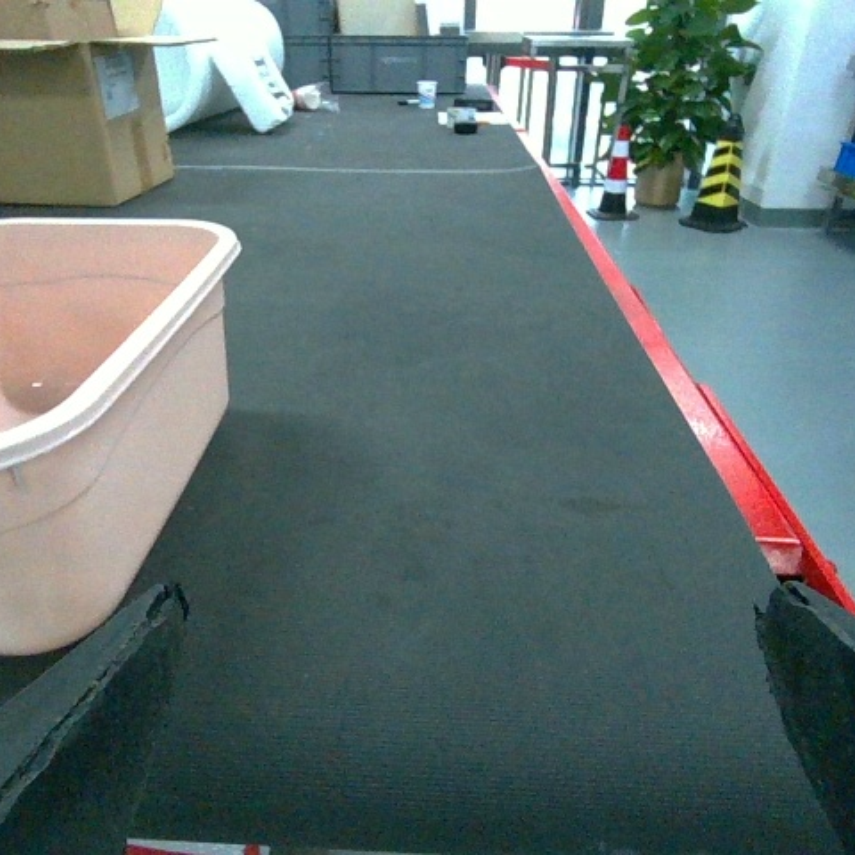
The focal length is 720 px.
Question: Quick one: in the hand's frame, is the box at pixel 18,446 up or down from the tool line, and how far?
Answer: Down by 0.066 m.

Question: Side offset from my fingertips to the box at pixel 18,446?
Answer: Left by 0.156 m.

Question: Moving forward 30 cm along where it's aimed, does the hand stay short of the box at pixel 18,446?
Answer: No.

